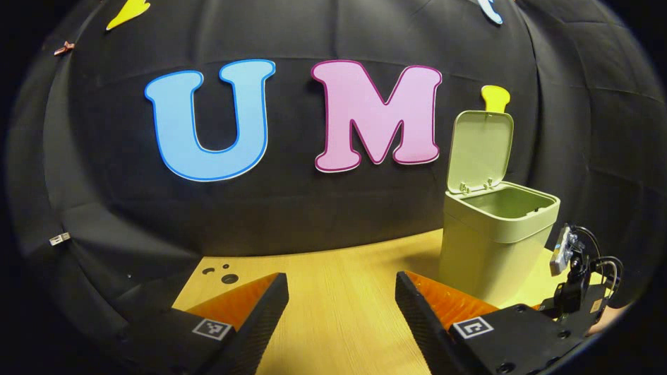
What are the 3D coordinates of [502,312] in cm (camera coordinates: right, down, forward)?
(7.5, 6.6, 6.5)

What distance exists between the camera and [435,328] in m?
0.074

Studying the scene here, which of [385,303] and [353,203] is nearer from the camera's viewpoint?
[385,303]

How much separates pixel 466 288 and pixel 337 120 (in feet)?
1.676

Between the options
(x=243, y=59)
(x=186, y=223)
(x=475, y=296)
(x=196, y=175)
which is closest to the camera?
(x=475, y=296)

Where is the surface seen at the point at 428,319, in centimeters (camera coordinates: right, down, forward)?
(4.3, 7.1, 8.2)

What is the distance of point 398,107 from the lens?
524mm

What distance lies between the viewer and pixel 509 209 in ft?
1.421

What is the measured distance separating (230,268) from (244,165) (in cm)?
37.0

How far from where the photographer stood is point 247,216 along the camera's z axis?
0.577 metres

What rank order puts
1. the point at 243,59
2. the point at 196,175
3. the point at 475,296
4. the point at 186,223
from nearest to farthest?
1. the point at 475,296
2. the point at 243,59
3. the point at 196,175
4. the point at 186,223

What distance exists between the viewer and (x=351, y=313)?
43.6 centimetres

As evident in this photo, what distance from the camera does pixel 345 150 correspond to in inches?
21.38

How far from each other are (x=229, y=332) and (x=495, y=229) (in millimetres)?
361

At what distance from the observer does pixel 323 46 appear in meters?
0.436

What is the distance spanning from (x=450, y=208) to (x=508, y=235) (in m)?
0.165

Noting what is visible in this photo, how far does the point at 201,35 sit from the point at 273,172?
17.74 inches

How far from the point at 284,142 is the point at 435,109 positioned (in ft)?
1.387

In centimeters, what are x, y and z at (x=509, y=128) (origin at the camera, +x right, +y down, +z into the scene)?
(42.8, -15.4, 40.7)

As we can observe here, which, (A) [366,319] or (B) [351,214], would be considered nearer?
(A) [366,319]

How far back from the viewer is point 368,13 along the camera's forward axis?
415 mm

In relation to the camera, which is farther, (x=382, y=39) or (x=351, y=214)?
(x=351, y=214)

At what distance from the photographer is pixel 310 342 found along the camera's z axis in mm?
353
